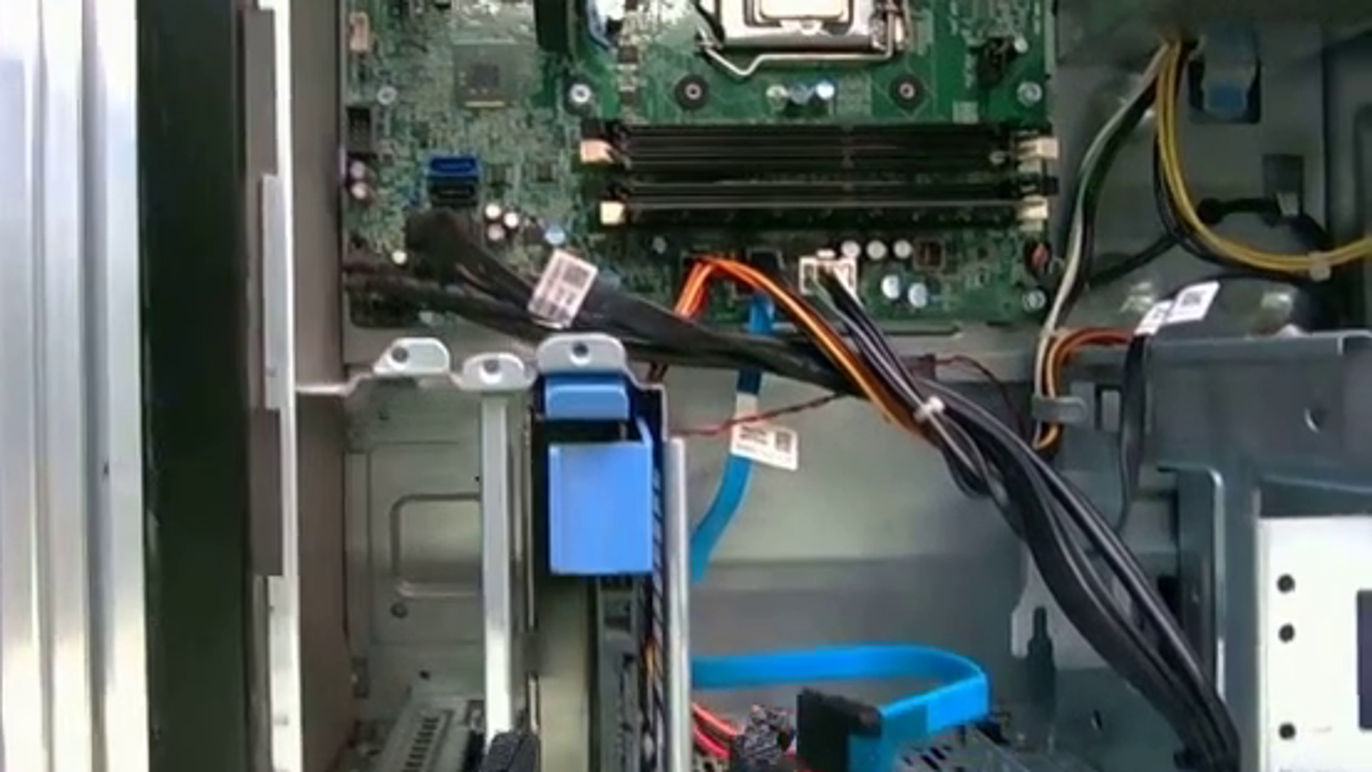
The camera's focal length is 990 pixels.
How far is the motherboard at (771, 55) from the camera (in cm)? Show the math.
Actual size: about 24.5 cm
Edges: (346, 55), (1048, 55)
Apparent size = 1048 - 346 = 702 px
Distance = focal length * actual size / apparent size = 990 * 24.5 / 702 = 34.6 cm
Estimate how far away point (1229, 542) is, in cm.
25.2
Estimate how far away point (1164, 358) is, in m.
0.273
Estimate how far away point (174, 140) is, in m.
0.180
